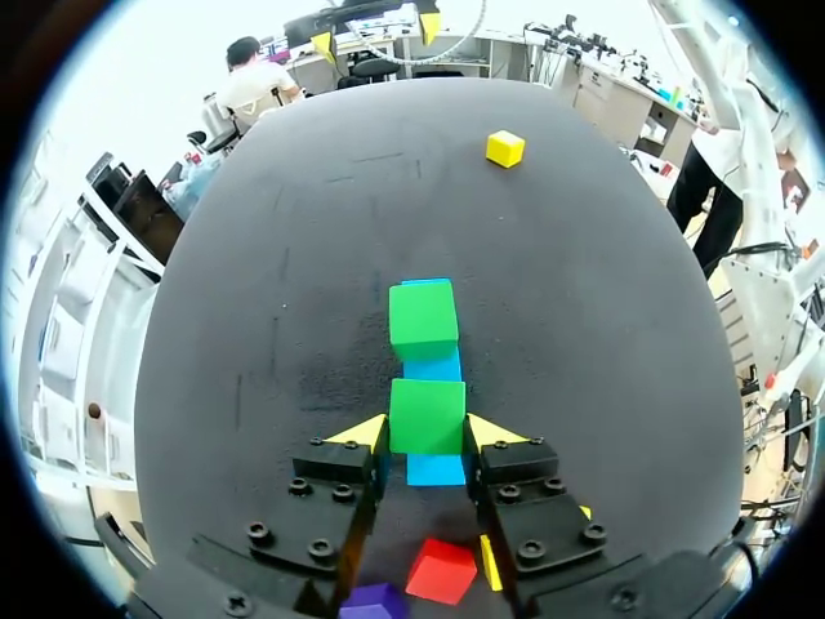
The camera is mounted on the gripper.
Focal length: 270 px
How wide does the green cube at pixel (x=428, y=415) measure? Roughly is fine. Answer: Somewhere near 3 cm.
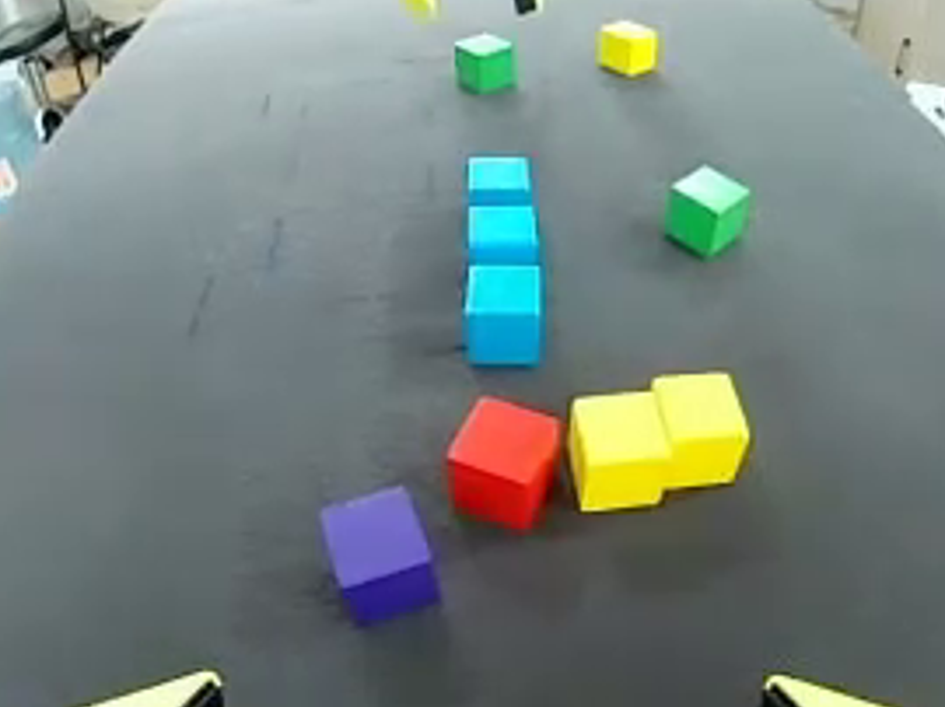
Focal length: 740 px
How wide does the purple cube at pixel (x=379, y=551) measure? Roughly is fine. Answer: Somewhere near 3 cm.
